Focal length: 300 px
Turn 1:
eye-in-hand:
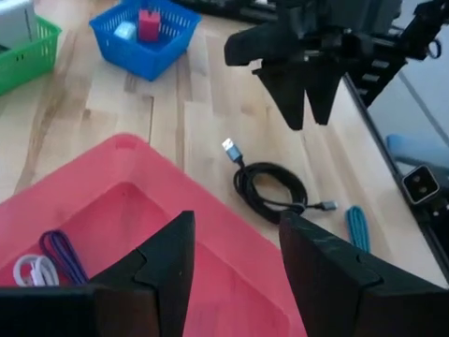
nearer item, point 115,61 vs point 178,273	point 178,273
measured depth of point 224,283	29.7 centimetres
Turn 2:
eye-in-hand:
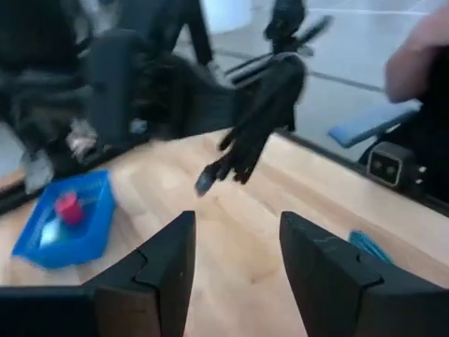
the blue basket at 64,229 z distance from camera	45.0 centimetres
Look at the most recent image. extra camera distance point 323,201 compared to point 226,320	10.5 centimetres
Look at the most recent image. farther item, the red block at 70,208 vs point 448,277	the red block at 70,208
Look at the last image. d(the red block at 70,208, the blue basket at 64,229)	3.4 centimetres
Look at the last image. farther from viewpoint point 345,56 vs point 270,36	point 345,56
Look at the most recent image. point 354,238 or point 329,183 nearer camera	point 354,238
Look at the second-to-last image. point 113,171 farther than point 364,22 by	6.5 centimetres
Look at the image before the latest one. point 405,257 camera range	37.8 centimetres
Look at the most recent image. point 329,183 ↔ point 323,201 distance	4.0 centimetres
